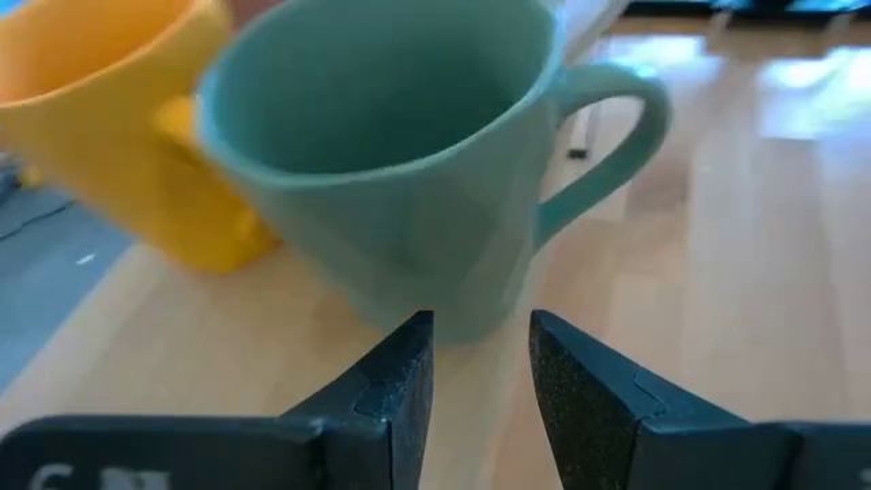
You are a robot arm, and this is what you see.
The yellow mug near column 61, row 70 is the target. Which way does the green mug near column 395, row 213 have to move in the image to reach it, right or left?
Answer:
left
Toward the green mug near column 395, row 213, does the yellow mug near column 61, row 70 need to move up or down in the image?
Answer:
down
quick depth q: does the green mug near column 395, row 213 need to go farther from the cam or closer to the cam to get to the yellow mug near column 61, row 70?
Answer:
farther
